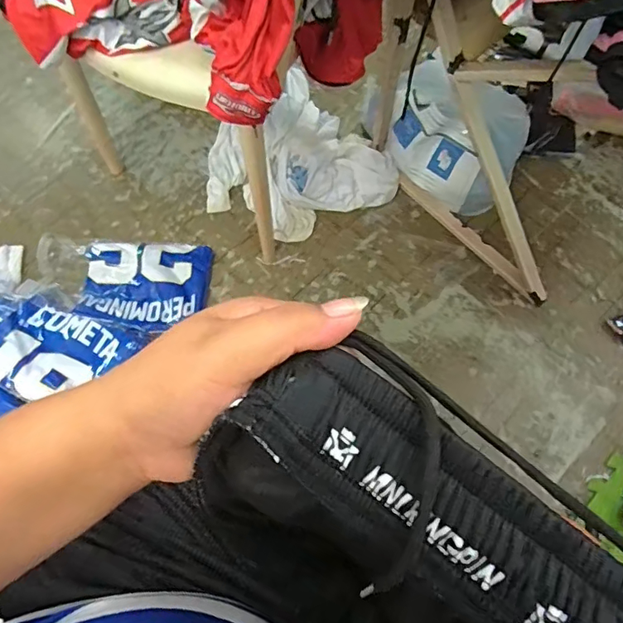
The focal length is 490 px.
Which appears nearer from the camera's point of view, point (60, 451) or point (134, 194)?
point (60, 451)

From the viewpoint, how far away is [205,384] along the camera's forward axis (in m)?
0.192

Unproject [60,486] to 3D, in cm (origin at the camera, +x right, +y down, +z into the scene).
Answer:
(-11.1, 7.7, 21.4)

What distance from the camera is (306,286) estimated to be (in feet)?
3.388

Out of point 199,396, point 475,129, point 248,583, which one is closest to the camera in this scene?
point 199,396

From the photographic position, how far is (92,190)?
1.103 meters

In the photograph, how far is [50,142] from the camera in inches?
44.54

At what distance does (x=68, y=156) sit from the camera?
1081mm

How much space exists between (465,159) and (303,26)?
450 millimetres

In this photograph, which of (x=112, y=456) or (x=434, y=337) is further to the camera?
(x=434, y=337)

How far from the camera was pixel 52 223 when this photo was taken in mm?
1067

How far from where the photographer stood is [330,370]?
19.4 centimetres

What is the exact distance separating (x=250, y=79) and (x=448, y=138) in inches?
21.13

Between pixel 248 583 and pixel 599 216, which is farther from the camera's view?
pixel 599 216

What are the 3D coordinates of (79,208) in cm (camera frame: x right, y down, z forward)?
(-52.4, -23.3, 109.9)

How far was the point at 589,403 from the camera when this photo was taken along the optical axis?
979 mm

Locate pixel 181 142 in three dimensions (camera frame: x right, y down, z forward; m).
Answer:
(-0.303, -0.393, 1.127)

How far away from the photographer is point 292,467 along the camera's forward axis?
0.600 ft

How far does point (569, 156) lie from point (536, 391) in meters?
0.553

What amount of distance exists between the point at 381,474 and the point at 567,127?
1202 millimetres

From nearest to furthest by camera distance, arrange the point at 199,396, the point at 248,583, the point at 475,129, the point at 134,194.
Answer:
the point at 199,396 → the point at 248,583 → the point at 475,129 → the point at 134,194

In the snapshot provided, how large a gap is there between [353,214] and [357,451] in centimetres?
92.6

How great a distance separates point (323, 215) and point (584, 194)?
1.931 ft
